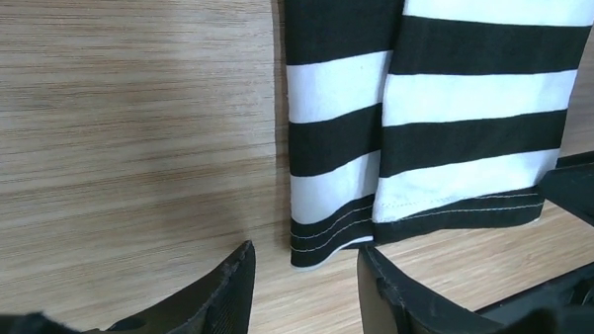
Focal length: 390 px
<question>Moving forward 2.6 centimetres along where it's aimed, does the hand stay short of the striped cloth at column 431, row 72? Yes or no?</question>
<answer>yes</answer>
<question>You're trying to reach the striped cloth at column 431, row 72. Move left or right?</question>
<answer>right</answer>
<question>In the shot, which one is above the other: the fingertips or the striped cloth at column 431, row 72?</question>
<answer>the striped cloth at column 431, row 72</answer>
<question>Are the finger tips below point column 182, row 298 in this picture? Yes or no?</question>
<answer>no</answer>
